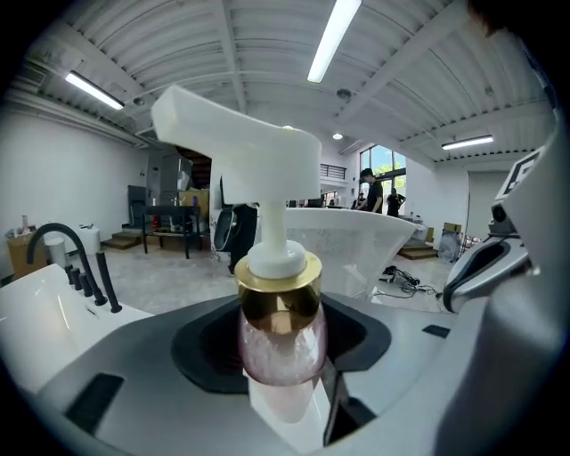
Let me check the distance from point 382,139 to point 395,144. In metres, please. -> about 0.479 m
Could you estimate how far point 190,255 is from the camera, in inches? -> about 81.0 in
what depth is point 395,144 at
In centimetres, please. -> about 245.4 cm
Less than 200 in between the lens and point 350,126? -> yep
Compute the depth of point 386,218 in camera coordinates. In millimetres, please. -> about 271 mm
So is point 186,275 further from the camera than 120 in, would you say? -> nope
